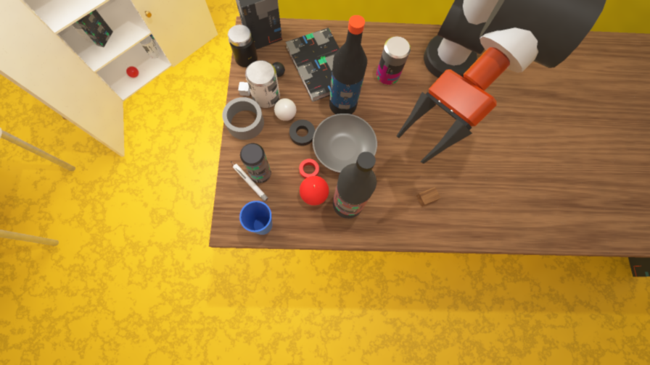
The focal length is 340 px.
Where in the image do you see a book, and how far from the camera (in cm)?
(314, 61), 93.4 cm

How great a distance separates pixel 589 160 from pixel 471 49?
43.9 cm

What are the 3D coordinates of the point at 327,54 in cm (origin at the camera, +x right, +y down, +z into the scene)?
(0.7, -35.9, 94.2)

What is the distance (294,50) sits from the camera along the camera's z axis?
94.2cm

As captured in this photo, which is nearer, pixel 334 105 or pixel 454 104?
pixel 454 104

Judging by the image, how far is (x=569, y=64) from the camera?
98.8 centimetres

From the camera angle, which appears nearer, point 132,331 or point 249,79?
point 249,79

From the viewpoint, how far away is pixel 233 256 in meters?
1.634

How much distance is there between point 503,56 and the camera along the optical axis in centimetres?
51.3

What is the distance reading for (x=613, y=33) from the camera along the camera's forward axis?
102.7cm

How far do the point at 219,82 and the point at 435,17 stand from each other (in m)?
1.235

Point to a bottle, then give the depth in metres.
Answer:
(348, 69), 0.723 metres

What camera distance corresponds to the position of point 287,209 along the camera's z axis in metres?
0.828

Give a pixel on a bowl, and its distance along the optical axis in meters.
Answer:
(342,140), 0.884 meters

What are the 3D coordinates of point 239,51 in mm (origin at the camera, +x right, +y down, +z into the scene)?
(-224, -341, 875)

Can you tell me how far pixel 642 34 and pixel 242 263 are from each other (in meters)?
1.716

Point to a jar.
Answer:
[242,45]

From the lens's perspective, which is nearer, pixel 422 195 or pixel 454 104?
pixel 454 104

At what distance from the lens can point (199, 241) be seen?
1649mm

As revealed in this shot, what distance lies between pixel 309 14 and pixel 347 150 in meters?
0.600

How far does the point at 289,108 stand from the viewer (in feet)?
2.797
